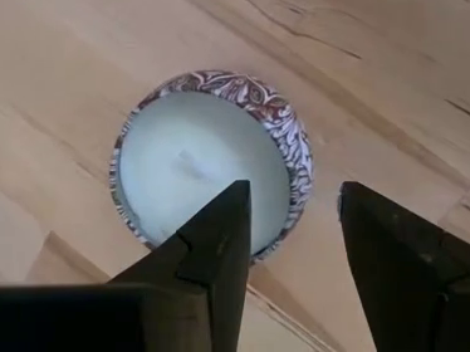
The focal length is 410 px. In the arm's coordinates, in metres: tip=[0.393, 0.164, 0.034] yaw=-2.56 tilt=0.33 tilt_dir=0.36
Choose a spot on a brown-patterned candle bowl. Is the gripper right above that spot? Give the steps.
Brown-patterned candle bowl: pixel (213, 162)
Where the gripper would land: (315, 176)
Error right in the image ≈ -0.028 m
Error up in the image ≈ 0.004 m
Image right, in the arm's axes = (cos(yaw), sin(yaw)) = (cos(-2.56), sin(-2.56)) = (-0.836, -0.549)
Image up, in the arm's axes = (-sin(yaw), cos(yaw)) = (0.549, -0.836)
Move = error right × image right + error up × image up = -0.028 × (-0.836, -0.549) + 0.004 × (0.549, -0.836) = (0.026, 0.012) m
Target = tip + move = (0.393, 0.164) + (0.026, 0.012) = (0.419, 0.176) m
Length of the move = √(0.026² + 0.012²) = 0.029 m
Lined up (within 0.02 m)? 0.029 ≥ 0.02, so no
